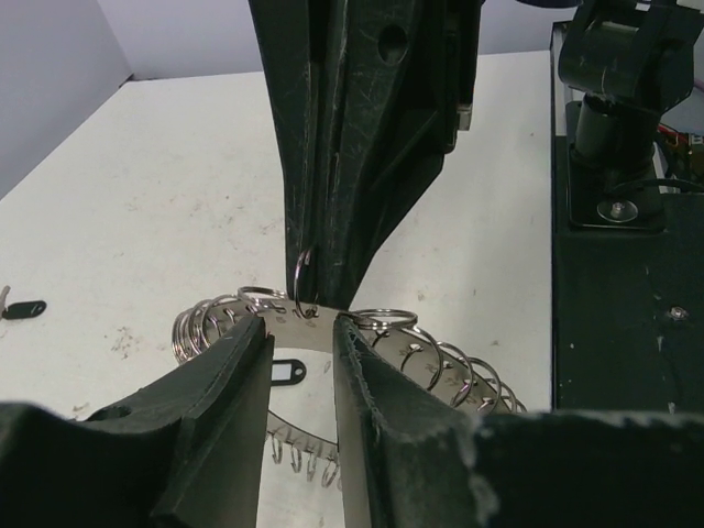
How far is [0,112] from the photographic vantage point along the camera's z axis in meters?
0.646

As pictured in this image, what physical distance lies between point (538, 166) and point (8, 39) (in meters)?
0.733

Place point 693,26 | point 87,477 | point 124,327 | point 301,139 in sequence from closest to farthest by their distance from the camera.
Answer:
point 87,477 < point 301,139 < point 693,26 < point 124,327

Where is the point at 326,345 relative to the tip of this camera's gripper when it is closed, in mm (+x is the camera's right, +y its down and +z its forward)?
(9, 8, 7)

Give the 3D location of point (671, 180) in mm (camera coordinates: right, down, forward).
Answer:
(262, -68, 411)

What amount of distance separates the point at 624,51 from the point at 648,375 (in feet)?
0.760

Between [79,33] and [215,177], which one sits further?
[79,33]

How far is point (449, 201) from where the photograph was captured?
1.555 feet

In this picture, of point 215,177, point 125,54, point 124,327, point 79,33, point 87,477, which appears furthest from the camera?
point 125,54

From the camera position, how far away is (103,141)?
688 millimetres

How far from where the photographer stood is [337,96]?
0.139 metres

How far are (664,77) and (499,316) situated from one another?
8.30 inches

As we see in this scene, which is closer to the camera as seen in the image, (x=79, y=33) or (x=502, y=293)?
(x=502, y=293)

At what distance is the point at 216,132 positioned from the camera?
648 mm

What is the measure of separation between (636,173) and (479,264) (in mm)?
172

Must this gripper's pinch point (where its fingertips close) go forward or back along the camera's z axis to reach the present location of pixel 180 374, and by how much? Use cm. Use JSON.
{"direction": "back", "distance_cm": 5.6}

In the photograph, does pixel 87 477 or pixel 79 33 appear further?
pixel 79 33

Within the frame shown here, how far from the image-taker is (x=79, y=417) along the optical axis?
14.40 inches

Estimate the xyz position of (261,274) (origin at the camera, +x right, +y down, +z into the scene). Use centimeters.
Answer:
(-8.6, 1.0, 44.6)

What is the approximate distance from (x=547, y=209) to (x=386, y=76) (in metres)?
0.353

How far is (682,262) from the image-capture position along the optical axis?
0.381 metres

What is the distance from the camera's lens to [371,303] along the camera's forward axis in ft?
1.320

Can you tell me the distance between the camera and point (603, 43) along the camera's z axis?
37.1 cm

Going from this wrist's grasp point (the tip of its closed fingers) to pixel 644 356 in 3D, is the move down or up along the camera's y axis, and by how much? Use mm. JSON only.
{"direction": "down", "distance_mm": 44}

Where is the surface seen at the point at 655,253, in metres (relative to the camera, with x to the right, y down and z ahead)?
(0.237, -0.008, 0.390)

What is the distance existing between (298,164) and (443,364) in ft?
0.249

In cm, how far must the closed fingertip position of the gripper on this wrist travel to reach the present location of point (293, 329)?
0.7
